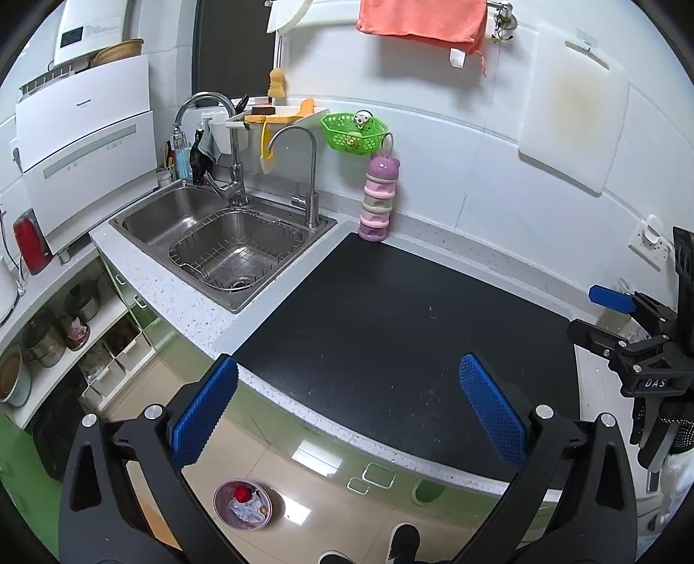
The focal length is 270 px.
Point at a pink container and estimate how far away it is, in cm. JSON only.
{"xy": [372, 220], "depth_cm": 64.2}
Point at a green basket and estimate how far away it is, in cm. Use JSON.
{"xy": [343, 136], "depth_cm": 54.1}
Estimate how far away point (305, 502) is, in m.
0.787
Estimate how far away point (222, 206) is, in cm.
84.3
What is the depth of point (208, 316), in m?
0.447
